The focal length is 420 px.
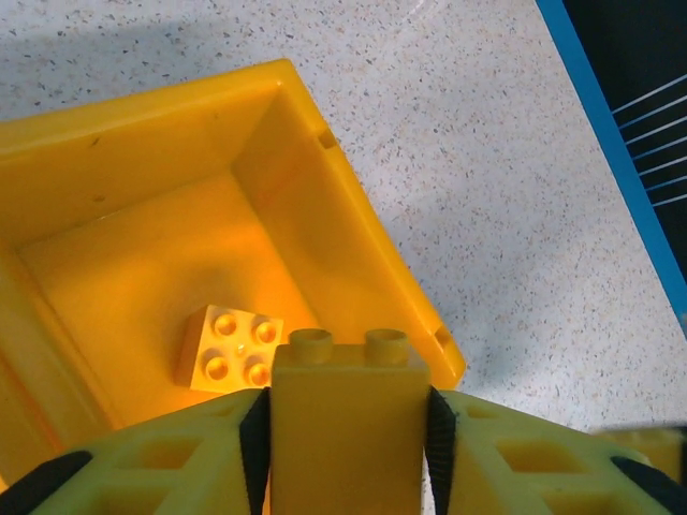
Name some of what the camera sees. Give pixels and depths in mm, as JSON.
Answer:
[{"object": "orange-yellow brick", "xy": [348, 409], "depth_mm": 85}]

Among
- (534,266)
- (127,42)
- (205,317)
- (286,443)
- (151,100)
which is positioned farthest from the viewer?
(534,266)

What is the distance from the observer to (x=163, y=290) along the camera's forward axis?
189mm

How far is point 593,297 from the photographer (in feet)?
1.142

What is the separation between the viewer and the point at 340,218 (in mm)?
164

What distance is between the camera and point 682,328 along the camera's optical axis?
16.17 inches

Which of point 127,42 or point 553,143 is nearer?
point 127,42

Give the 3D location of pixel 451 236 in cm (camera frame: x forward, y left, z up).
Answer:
(28.5, -7.4, 1.4)

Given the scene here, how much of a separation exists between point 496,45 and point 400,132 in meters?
0.158

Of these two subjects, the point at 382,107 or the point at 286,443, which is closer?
the point at 286,443

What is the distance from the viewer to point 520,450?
0.070 meters

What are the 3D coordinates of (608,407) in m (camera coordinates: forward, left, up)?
(0.326, -0.209, -0.118)

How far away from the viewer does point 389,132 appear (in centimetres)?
27.9

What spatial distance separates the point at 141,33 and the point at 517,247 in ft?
0.917

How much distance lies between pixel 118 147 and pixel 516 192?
0.288 meters

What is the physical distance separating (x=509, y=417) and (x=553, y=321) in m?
0.277

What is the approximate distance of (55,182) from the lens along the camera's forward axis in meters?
0.133

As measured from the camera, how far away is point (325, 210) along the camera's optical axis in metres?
0.169
